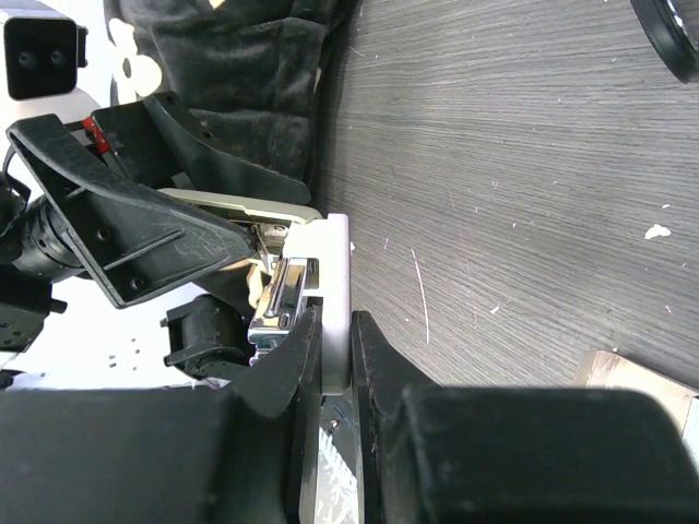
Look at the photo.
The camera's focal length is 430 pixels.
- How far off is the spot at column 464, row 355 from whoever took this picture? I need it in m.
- 0.31 m
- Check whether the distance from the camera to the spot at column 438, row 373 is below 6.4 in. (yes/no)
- no
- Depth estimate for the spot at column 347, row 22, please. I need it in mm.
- 464 mm
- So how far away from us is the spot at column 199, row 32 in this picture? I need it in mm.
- 418 mm
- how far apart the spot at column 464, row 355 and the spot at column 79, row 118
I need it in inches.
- 11 in
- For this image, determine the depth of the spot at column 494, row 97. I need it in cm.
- 29 cm
